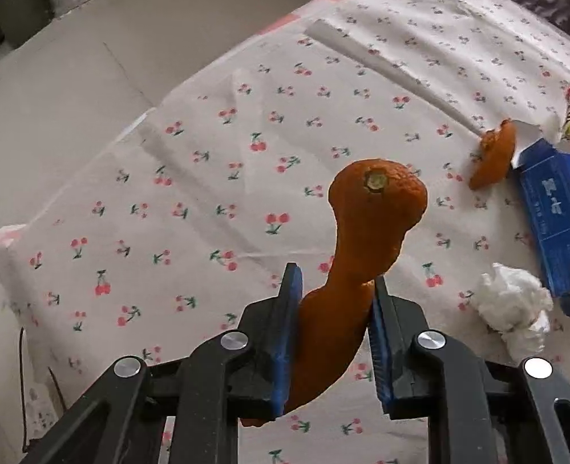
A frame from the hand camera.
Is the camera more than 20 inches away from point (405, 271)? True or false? false
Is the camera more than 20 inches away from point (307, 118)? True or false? false
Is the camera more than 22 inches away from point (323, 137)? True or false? false
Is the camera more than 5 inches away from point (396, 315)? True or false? false
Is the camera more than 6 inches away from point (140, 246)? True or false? true
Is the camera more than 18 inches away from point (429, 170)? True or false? false
